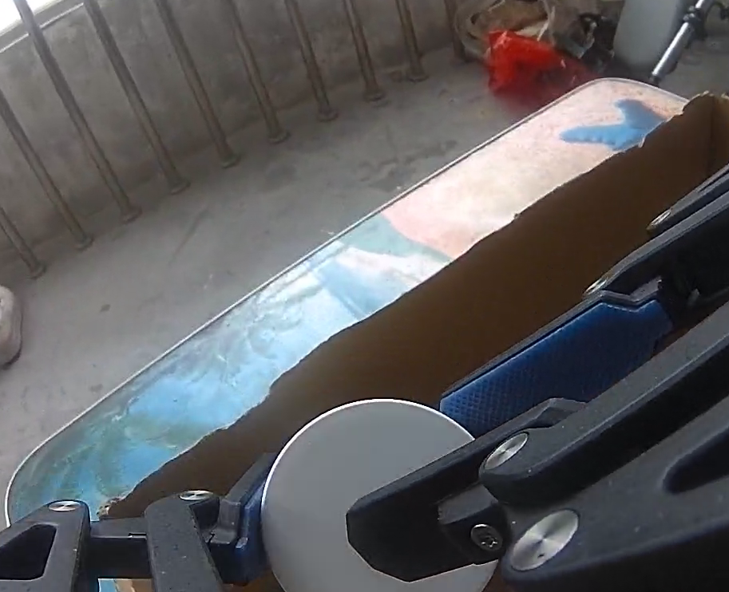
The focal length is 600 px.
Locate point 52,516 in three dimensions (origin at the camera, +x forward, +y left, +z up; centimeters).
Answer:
(8.2, 5.1, -3.5)

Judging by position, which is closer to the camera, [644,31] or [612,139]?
[612,139]

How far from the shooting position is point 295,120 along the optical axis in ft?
4.97

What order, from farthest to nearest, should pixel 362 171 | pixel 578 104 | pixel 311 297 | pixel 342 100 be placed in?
pixel 342 100
pixel 362 171
pixel 578 104
pixel 311 297

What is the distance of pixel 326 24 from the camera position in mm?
1417

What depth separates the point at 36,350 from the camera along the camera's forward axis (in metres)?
1.15

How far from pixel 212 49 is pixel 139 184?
38.8cm

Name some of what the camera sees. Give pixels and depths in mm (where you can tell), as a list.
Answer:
- lid [317,511]
- box [464,290]: 197 mm

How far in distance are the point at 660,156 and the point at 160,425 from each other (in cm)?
29.3

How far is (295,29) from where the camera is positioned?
139.3 centimetres

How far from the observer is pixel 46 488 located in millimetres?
312

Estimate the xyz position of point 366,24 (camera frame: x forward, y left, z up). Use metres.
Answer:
(1.455, 0.002, 0.712)

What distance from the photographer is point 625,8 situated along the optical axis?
0.87m

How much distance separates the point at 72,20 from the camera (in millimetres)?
1139

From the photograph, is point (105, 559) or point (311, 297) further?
point (311, 297)

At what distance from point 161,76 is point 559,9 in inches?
37.85

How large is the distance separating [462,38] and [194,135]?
76.2 cm

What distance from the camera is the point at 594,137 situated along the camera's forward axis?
41.4 cm
